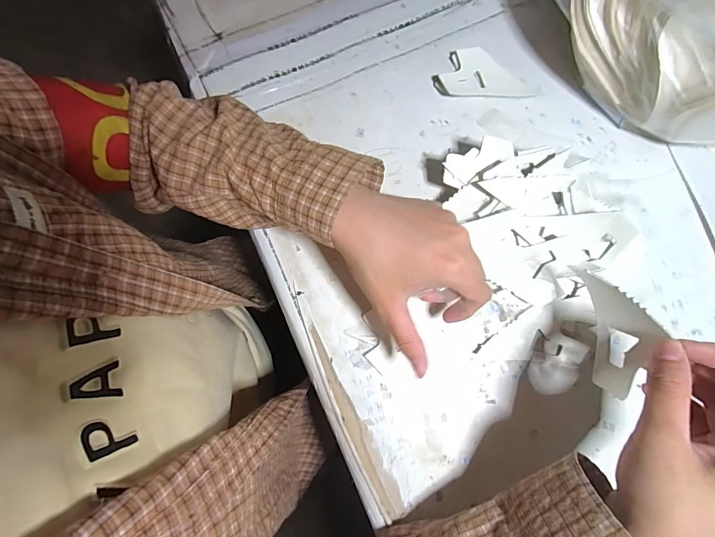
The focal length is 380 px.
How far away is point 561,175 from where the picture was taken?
30.0cm

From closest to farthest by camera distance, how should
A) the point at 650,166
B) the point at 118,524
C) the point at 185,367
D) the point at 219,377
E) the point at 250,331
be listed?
the point at 118,524
the point at 185,367
the point at 219,377
the point at 650,166
the point at 250,331

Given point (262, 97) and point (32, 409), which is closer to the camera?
point (32, 409)

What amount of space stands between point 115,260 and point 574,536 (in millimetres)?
281

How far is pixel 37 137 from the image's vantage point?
22.3cm

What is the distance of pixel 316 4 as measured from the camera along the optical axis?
372 mm

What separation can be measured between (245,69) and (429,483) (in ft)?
1.302

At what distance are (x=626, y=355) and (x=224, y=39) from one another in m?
0.427

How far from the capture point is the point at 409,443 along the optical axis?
297mm

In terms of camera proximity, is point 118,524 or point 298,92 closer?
point 118,524

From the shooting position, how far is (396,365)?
306mm

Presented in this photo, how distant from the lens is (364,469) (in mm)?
294

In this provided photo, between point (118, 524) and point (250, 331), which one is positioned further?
point (250, 331)

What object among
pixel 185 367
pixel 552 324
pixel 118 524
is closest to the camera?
pixel 118 524

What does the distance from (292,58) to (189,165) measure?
161 millimetres

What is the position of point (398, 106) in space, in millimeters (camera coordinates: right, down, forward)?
(39, -152, 353)

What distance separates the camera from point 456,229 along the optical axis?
0.244 metres

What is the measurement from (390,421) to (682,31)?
34.8 centimetres

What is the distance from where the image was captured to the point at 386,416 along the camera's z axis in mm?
301

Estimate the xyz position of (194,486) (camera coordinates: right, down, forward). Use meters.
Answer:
(-0.085, 0.114, 0.196)

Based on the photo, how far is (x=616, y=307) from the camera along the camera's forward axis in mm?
239

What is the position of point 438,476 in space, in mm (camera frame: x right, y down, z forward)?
(63, 163, 294)

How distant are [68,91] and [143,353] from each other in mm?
191
